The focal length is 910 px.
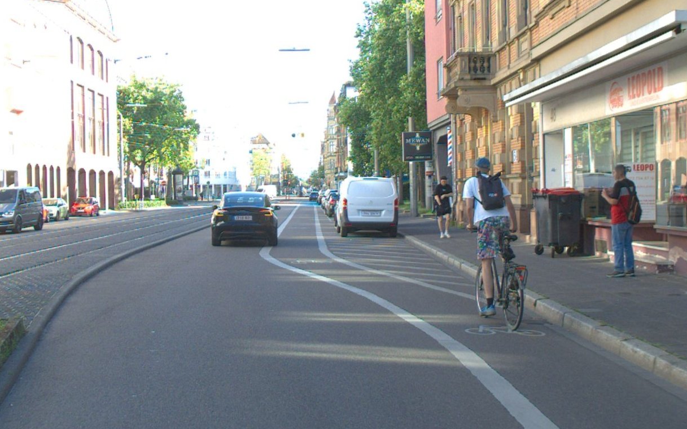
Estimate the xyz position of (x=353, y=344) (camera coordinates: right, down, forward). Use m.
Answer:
(0.10, 1.28, 9.50)

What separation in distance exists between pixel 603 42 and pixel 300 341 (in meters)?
10.4

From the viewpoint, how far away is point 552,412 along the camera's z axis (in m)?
6.68

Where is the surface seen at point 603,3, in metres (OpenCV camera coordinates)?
(4.91, -3.82, 17.46)

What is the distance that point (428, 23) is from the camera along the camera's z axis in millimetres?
40000

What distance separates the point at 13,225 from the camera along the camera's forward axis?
37.4m

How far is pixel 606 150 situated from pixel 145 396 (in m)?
14.8

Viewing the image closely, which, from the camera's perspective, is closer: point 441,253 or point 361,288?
point 361,288

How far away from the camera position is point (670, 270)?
14853 millimetres

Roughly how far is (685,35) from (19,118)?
53.2m

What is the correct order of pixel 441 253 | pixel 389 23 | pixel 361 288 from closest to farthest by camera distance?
pixel 361 288 < pixel 441 253 < pixel 389 23

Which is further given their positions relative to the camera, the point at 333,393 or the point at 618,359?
the point at 618,359

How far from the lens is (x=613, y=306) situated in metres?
11.6

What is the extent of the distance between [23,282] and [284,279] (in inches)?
177

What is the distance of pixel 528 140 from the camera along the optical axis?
24565mm

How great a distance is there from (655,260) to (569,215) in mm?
3912

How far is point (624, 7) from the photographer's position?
15.9 metres

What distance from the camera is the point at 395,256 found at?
22187 mm

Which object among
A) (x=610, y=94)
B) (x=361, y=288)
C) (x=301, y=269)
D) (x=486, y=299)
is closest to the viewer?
(x=486, y=299)

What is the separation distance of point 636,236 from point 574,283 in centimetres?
138

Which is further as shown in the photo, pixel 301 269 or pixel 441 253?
pixel 441 253

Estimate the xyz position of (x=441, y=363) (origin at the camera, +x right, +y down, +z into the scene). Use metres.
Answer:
(0.90, 1.31, 8.56)

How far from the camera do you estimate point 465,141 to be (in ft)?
113
